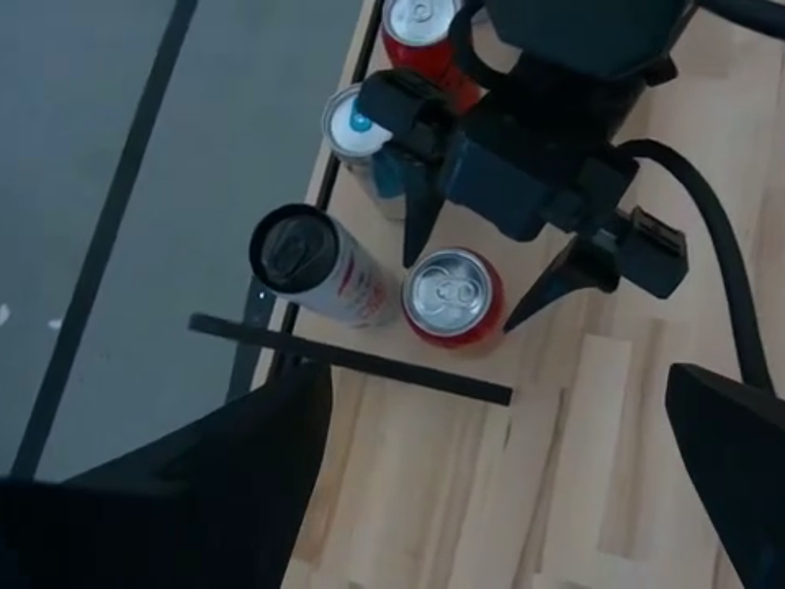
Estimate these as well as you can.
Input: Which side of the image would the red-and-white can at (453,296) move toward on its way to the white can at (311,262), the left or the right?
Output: left
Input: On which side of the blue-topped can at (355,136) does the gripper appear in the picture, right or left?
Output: right
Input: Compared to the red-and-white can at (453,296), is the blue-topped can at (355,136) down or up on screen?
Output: up
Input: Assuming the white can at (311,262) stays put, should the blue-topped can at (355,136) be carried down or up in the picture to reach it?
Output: down
